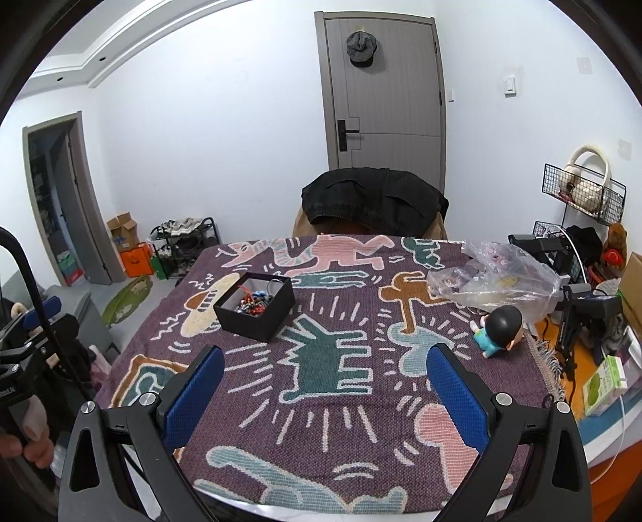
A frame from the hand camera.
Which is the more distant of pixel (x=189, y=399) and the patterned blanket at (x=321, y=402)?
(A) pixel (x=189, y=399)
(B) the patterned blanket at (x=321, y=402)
(B)

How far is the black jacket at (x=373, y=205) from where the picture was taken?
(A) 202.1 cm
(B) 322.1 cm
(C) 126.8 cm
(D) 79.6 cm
(D)

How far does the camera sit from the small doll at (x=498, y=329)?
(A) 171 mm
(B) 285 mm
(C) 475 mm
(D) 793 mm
(B)

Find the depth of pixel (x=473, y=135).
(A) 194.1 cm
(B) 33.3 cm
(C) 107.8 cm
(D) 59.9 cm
(C)

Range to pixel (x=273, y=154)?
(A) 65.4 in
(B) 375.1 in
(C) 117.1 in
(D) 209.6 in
(A)

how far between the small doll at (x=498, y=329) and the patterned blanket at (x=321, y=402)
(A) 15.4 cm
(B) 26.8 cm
(B)

